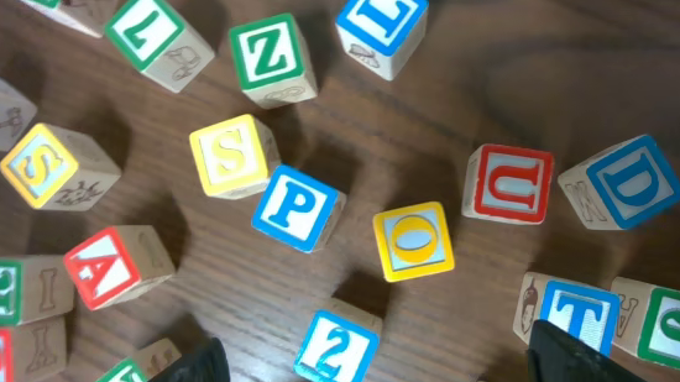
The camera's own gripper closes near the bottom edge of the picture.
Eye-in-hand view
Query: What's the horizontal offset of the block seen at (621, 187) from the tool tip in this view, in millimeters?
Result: 103 millimeters right
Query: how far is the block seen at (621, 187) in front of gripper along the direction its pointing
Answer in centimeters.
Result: approximately 8.1 centimeters
